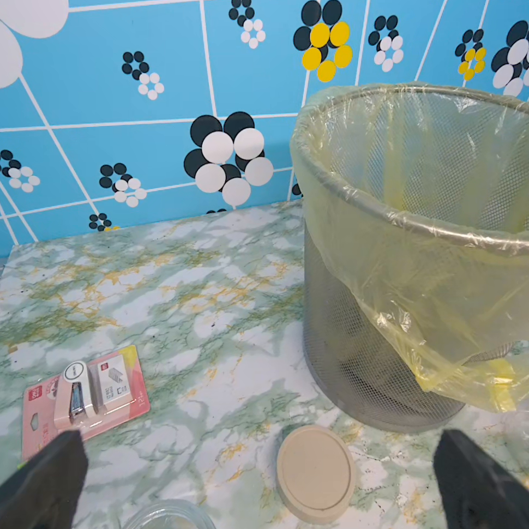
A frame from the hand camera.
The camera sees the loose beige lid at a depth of 14.6 in.
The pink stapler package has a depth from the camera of 16.3 in.
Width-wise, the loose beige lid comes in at 3.2 in.
